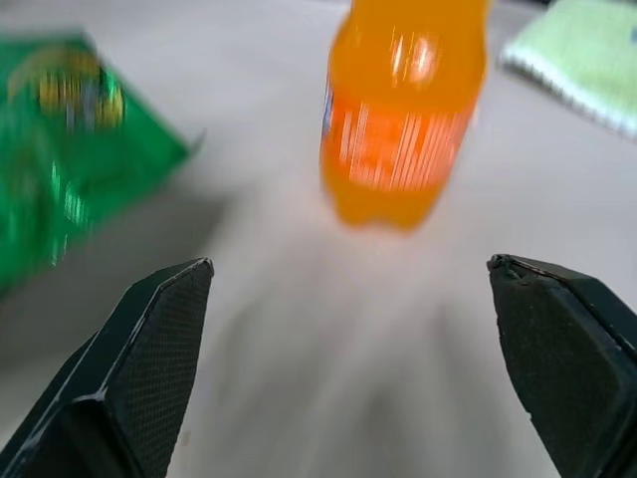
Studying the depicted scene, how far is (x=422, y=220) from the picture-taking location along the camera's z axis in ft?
0.637

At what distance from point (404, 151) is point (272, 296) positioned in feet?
0.249

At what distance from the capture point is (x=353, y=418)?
0.124 meters

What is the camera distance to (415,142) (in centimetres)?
14.1

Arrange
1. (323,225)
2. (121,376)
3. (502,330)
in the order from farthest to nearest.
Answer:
(323,225)
(502,330)
(121,376)

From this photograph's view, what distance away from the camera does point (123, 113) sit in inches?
5.48

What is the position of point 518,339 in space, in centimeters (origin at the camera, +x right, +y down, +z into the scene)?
(4.5, 2.2, 8.5)

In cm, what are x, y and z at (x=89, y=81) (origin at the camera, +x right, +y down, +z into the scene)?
(-7.8, -5.5, 13.6)

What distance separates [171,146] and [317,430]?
0.365 feet

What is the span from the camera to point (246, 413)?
0.123m

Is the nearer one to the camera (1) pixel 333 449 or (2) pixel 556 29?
(1) pixel 333 449

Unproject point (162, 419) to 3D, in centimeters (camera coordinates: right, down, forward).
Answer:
(-2.6, 3.2, 6.9)

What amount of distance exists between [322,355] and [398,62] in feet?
0.340

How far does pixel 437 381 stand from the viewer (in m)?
0.129

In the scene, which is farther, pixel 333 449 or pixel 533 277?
pixel 333 449

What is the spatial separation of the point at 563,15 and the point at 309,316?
32.9cm

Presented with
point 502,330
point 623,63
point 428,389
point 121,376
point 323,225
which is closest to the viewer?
point 121,376

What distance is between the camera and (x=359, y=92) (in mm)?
135

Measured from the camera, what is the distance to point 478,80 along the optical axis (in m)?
0.133

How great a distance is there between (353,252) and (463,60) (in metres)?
0.088

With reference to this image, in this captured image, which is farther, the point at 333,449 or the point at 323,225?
the point at 323,225

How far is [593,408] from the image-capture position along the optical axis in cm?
6.2

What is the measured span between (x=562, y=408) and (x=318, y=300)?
0.324 ft
